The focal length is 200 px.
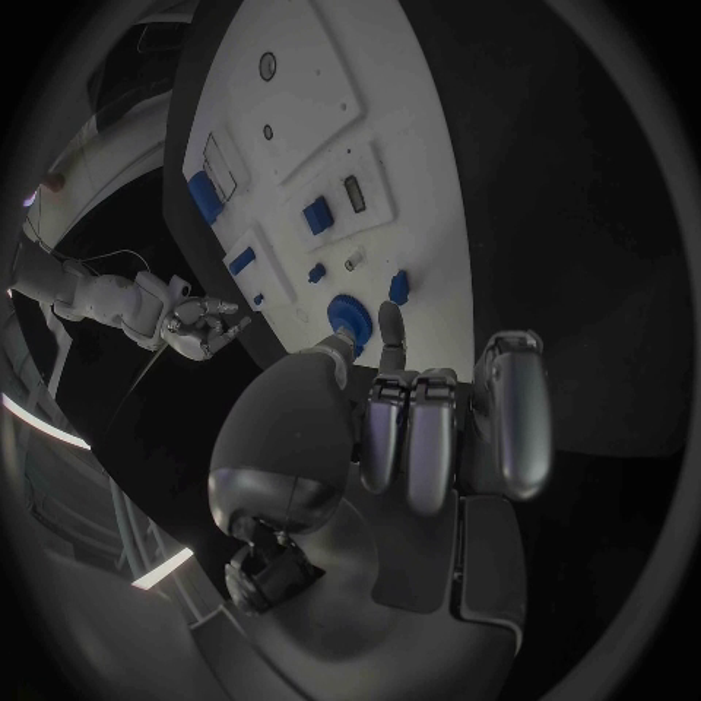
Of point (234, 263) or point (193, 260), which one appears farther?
point (193, 260)

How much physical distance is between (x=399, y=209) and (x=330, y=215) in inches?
2.43

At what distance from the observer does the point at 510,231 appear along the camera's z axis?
10.5 cm

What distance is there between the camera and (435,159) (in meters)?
0.102

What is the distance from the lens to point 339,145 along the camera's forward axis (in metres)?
0.125

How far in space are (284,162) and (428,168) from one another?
5.07 inches

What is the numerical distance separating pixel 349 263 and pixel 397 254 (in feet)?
0.151

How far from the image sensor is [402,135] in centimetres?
10.2

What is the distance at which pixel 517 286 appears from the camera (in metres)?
0.123

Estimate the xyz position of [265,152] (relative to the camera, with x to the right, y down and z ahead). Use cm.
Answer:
(-8.6, -15.8, 14.5)

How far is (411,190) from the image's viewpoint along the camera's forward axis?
0.408 feet

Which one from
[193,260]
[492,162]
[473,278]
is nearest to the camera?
[492,162]

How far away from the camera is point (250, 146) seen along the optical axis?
0.507ft

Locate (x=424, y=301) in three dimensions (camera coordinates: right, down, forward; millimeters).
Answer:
(68, -40, 178)

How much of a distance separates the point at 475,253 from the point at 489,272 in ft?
0.058

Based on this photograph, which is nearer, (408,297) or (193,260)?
(408,297)

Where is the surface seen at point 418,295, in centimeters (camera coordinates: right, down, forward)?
(6.2, -4.4, 17.7)

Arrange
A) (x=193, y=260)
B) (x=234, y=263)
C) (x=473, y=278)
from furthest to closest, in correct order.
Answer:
(x=193, y=260) → (x=234, y=263) → (x=473, y=278)

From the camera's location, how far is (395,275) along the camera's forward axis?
0.583 ft

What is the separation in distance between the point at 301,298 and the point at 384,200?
0.577 feet

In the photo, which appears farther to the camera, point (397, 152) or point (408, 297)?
point (408, 297)

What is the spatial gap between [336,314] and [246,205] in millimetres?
173

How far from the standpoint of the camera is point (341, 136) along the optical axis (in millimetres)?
119
